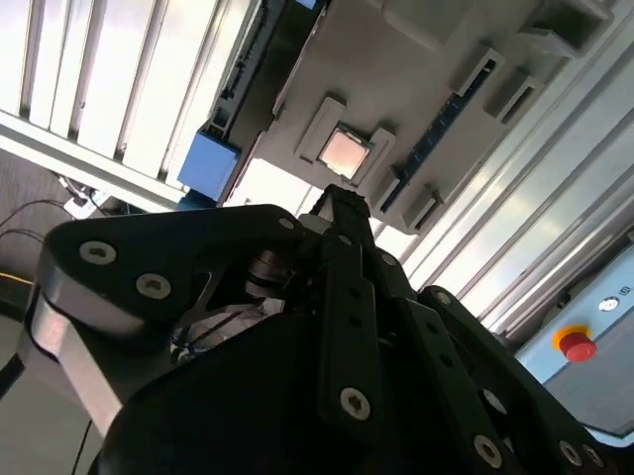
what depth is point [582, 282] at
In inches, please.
15.2in
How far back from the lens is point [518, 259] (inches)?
15.4in
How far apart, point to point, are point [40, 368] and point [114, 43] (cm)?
29.4cm
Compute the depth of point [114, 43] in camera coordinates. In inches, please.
11.7in
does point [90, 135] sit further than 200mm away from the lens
Yes
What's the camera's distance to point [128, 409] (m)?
0.055m
